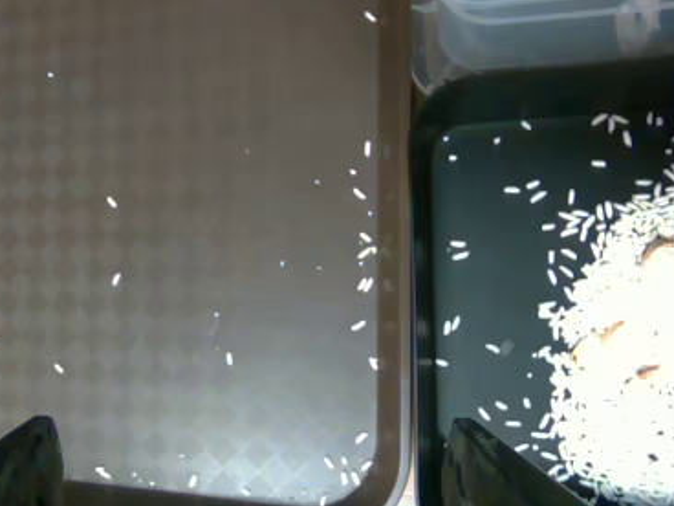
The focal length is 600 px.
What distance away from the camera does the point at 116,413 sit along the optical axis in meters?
0.290

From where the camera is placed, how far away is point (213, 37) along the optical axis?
28.8 cm

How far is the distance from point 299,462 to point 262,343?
0.058 metres

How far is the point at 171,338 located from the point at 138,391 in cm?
3.3

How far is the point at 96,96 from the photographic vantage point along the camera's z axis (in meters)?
0.295

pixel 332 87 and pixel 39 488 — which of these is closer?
pixel 39 488

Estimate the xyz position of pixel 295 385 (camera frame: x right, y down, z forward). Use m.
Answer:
(-0.020, 0.062, 0.280)

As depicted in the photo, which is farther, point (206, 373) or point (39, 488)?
point (206, 373)

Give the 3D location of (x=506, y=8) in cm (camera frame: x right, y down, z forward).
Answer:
(5.0, -7.4, 18.8)

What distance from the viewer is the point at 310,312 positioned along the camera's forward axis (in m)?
0.280

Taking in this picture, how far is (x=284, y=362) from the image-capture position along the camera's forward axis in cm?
28.1

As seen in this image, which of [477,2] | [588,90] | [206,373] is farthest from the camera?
[206,373]

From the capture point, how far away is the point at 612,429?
0.867ft

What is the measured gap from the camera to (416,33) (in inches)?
10.64

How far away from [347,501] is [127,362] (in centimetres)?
12.5

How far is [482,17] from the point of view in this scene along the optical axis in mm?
199

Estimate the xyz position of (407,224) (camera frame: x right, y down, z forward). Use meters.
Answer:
(0.029, -0.012, 0.268)

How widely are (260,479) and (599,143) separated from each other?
212 millimetres

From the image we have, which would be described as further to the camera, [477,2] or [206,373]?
[206,373]

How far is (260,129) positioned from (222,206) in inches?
1.63

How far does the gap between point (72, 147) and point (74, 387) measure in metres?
0.126

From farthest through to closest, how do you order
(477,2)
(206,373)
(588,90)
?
(206,373), (588,90), (477,2)

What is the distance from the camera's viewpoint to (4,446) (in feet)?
0.263
